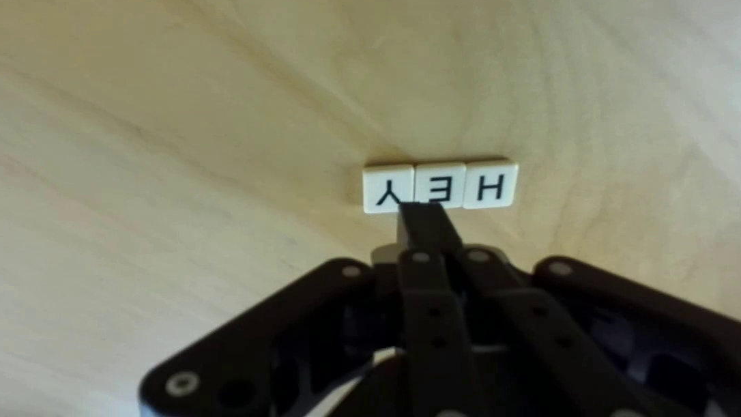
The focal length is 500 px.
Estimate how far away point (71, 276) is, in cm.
20.7
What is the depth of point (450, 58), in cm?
16.2
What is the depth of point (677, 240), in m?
0.207
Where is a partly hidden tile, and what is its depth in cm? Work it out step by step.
Pixel: (438, 189)
Edge pixels: (415, 185), (465, 185)
Apparent span = 465 − 415 = 50 px
Actual span ≈ 1.9 cm
Depth = focal length × actual span / apparent span = 500 × 1.9 / 50 = 19.0 cm
